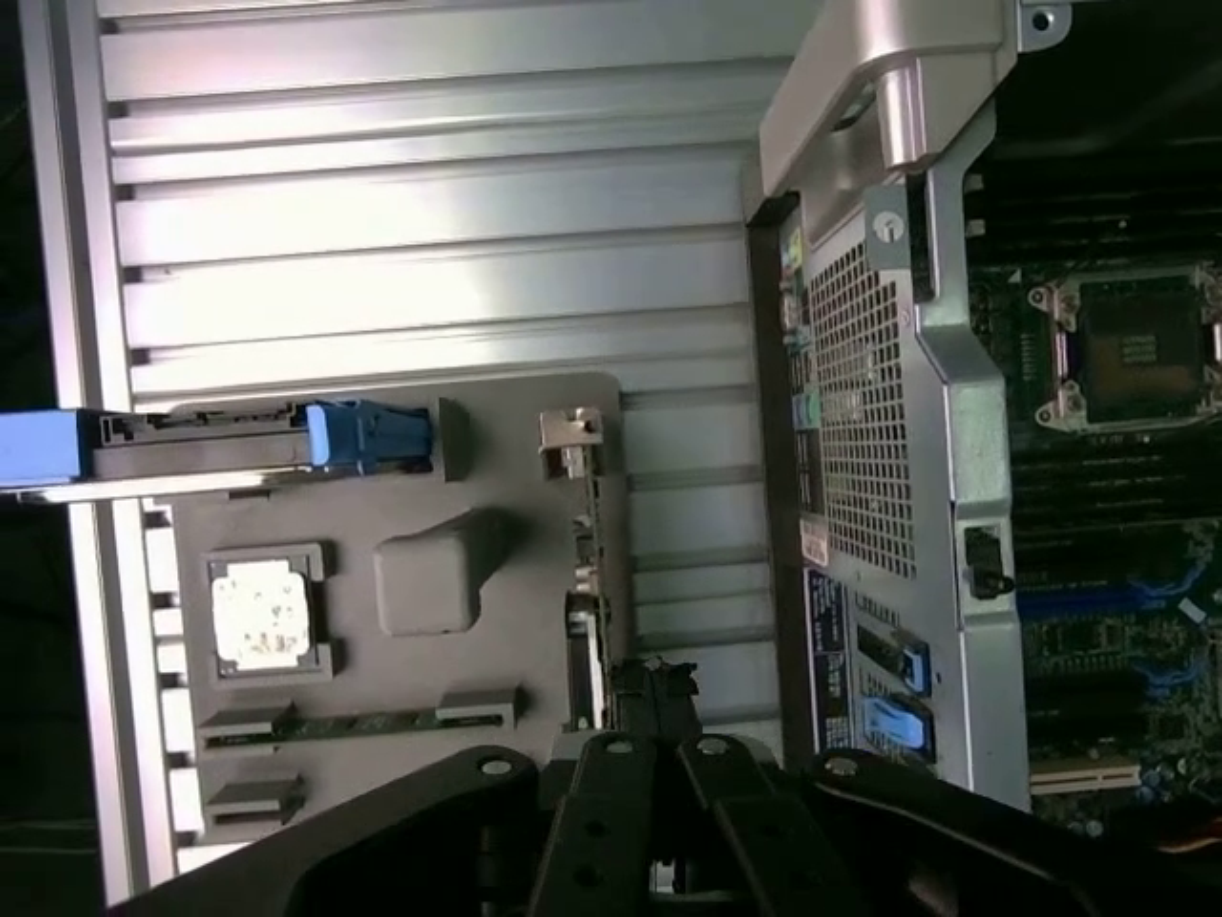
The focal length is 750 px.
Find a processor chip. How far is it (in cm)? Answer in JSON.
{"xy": [260, 606], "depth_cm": 34.5}
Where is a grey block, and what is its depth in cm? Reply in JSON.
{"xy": [430, 574], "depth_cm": 22.1}
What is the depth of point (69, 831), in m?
1.25
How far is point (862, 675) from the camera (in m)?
0.34
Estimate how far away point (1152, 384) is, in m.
0.35
